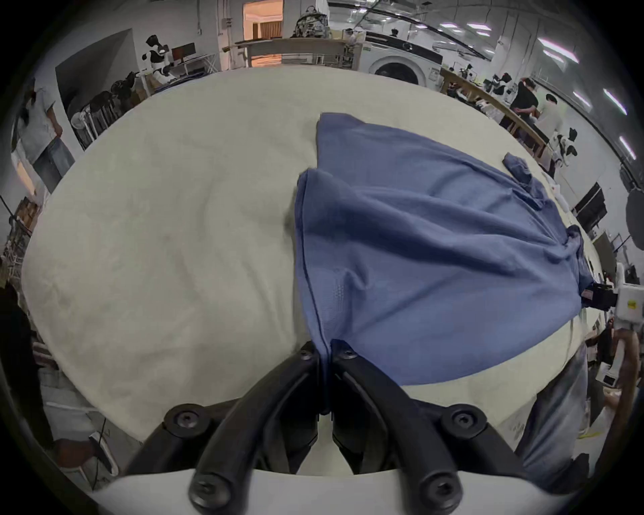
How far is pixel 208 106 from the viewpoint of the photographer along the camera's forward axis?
0.755 ft
